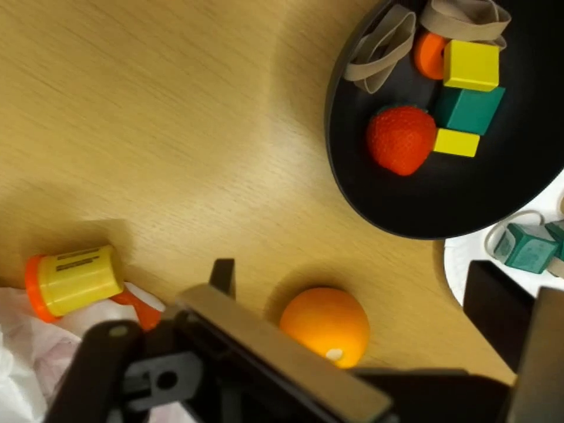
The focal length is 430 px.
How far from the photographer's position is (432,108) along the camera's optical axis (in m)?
0.322

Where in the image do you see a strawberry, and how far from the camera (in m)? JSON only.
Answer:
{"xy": [401, 140], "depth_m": 0.289}

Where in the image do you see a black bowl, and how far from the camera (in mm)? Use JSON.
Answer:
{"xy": [557, 147], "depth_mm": 296}

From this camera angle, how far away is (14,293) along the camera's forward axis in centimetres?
34.5

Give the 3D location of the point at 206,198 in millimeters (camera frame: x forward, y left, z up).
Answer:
(336, 59, 10)

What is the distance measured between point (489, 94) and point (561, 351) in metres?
0.248

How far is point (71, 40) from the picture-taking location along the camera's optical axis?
271 mm

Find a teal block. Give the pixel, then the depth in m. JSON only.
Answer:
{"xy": [469, 110], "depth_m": 0.306}

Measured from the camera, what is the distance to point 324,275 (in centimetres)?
38.7

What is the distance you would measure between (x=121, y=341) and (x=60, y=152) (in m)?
0.250

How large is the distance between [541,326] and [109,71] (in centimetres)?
27.8

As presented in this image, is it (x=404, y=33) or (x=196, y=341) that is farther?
(x=404, y=33)

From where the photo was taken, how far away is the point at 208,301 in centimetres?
11.3

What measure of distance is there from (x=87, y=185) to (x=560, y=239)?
0.391m

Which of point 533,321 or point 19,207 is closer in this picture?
point 533,321

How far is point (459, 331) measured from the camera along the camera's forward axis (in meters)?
0.439

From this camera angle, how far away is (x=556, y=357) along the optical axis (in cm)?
9.3

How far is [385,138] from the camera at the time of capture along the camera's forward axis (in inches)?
11.54

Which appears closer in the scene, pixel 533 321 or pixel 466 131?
pixel 533 321

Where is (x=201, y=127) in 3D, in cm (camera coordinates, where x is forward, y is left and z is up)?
(30.8, 5.8, 6.1)
